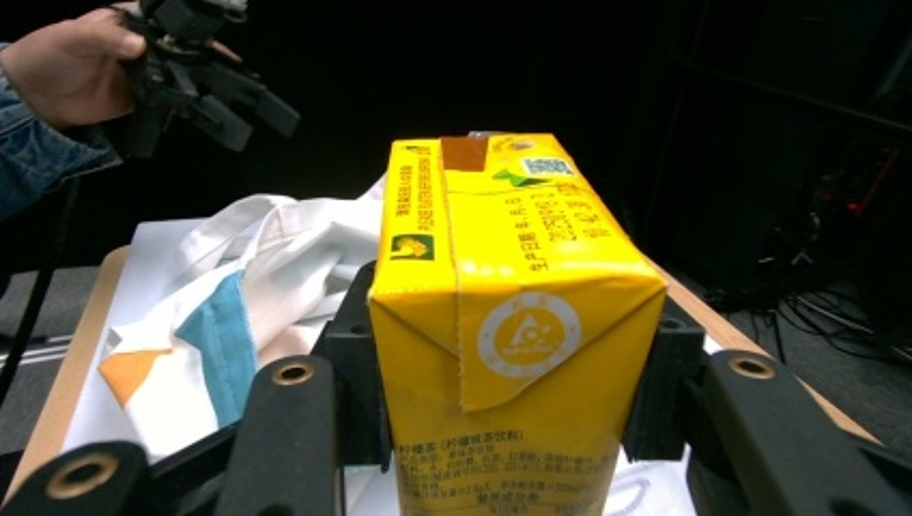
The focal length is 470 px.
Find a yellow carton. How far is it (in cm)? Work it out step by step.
Position in the image: (517, 291)
Edge pixels: (373, 324), (657, 324)
Size in pixels = 657 - 373 = 284 px
True size ~ 4.3 cm
Distance from the camera = focal length * true size / size in pixels = 470 * 4.3 / 284 = 7.1 cm
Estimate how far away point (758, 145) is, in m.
1.324
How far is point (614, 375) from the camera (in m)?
0.075
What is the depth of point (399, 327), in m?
0.067
